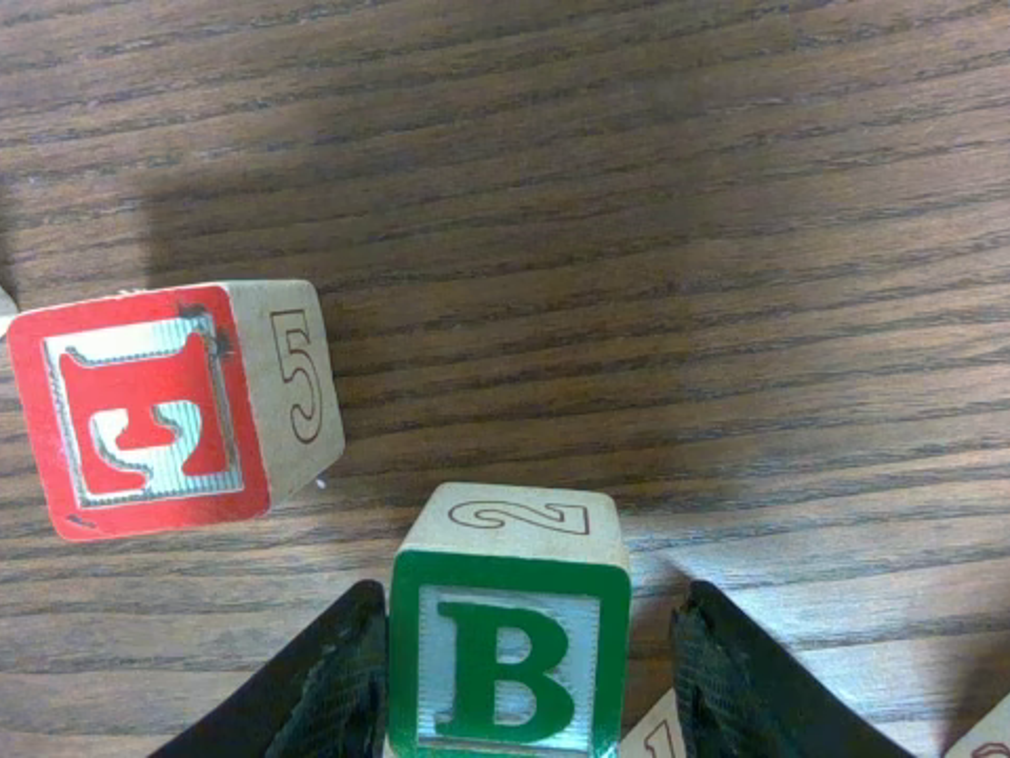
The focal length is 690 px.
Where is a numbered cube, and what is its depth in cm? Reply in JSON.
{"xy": [175, 377], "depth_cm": 8.3}
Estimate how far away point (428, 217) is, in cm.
10.9
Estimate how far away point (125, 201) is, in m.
0.11
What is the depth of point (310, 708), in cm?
6.6
